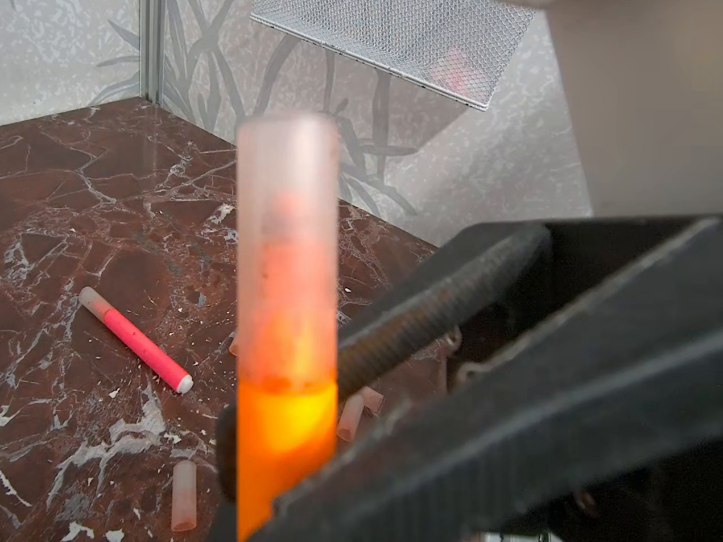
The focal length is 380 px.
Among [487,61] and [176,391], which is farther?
[487,61]

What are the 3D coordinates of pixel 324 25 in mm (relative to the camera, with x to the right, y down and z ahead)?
(-61, -346, 574)

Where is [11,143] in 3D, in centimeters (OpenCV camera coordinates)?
(-46.7, -16.1, 43.0)

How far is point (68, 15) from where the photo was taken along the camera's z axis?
0.515 metres

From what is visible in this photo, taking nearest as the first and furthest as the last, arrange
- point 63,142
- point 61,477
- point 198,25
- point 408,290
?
1. point 408,290
2. point 61,477
3. point 63,142
4. point 198,25

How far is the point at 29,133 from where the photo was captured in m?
0.457

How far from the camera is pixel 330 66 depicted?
62.5 centimetres

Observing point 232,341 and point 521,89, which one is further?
point 521,89

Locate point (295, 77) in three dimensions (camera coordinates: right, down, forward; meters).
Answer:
(-0.118, -0.312, 0.646)

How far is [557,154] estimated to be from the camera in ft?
1.981

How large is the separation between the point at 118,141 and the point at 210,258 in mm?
282

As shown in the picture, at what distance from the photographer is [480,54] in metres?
0.506

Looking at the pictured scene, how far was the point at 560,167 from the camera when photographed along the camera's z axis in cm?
61.1

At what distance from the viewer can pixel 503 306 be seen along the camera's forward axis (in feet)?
0.297

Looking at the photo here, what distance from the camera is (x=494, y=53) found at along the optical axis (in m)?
0.502

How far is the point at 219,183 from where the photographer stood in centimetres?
53.9

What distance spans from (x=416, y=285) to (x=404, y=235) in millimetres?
537

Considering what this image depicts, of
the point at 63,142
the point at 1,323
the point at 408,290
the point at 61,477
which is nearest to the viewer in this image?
the point at 408,290

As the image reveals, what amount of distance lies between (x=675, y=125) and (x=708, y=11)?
18 millimetres

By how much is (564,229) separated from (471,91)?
458 millimetres

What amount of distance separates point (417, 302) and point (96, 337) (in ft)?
1.062

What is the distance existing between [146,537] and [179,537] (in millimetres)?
20

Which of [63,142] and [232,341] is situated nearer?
[232,341]
